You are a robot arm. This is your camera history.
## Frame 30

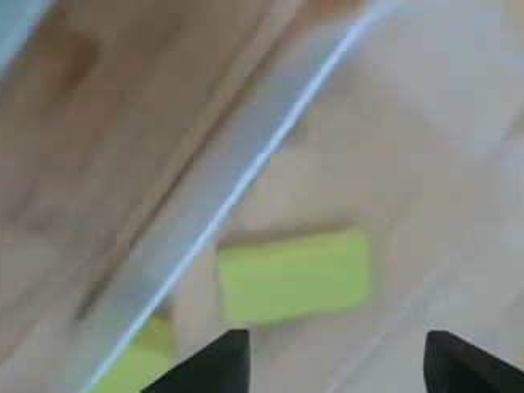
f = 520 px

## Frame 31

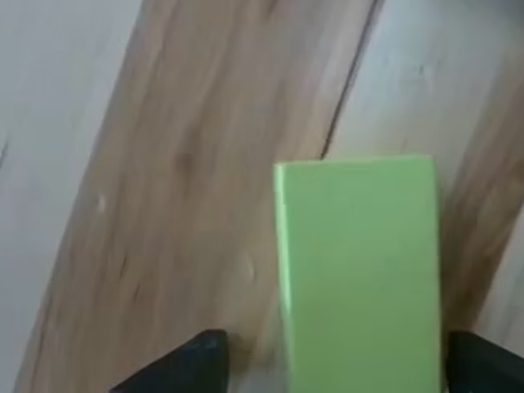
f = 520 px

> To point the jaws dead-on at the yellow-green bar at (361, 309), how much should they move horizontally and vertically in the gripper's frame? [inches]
Shift 0.0 inches right and 0.7 inches up.
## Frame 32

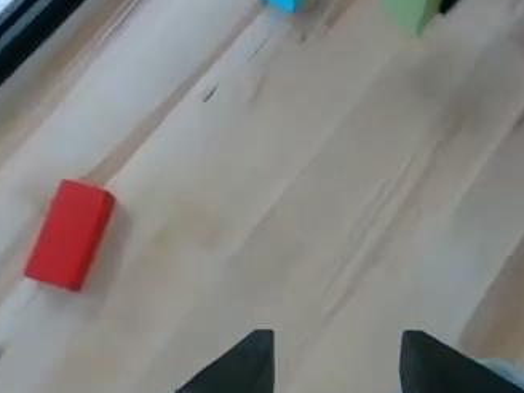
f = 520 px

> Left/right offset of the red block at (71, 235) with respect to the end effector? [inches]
My estimate is 5.4 inches left.
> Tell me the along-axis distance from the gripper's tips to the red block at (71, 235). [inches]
Something like 6.9 inches.
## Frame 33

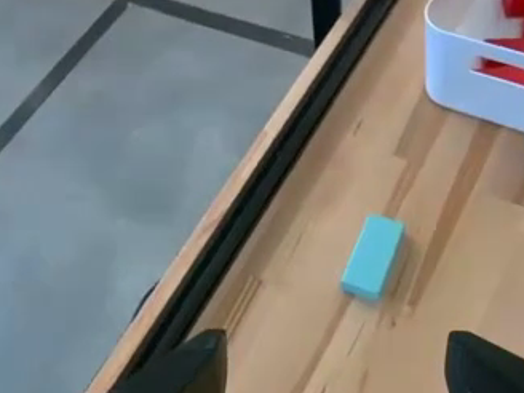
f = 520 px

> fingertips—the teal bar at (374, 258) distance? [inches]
About 10.7 inches straight-line.
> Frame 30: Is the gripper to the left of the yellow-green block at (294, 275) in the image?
Nope.
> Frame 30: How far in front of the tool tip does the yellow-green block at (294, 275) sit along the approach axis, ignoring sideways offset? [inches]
About 4.3 inches, forward only.
